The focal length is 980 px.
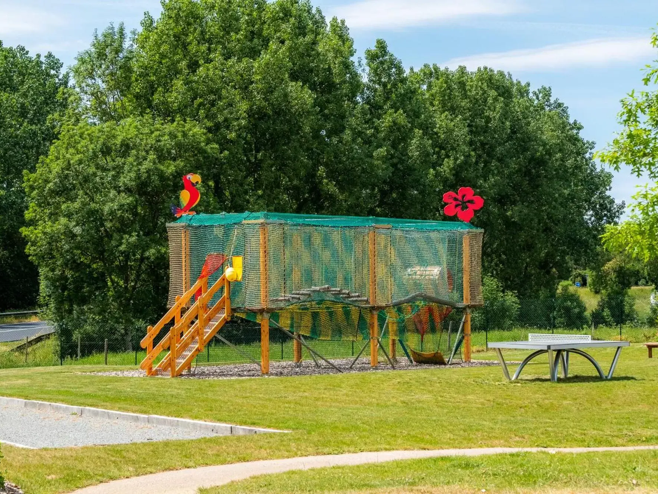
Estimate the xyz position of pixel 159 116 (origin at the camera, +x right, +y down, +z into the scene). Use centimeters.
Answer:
(-789, -607, 4520)

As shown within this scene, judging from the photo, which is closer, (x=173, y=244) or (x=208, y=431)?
(x=208, y=431)

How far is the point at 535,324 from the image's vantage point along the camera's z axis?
148 feet

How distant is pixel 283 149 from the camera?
44724mm

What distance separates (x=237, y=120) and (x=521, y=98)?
100 feet

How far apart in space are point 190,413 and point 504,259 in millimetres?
48661

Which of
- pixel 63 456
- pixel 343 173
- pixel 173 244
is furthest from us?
pixel 343 173

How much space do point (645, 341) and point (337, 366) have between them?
16.1 meters

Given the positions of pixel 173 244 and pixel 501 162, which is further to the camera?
pixel 501 162

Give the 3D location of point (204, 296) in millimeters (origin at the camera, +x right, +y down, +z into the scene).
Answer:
(-3270, 1300, 25548)

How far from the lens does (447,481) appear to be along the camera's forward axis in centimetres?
1041

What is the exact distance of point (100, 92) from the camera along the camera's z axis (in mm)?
48055

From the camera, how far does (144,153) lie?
39735mm

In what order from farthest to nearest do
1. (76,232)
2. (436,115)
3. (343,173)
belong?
(436,115) → (343,173) → (76,232)

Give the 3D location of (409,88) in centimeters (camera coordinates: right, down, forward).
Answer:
(447, -875, 5410)

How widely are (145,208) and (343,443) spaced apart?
2834cm

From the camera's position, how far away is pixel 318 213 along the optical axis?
48.5 meters

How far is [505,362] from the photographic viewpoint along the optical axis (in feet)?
89.2

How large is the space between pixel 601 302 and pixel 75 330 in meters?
26.7

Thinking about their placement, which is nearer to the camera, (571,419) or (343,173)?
(571,419)

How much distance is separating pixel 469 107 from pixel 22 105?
2982cm

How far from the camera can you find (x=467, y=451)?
41.7 feet

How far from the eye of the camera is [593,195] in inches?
2866
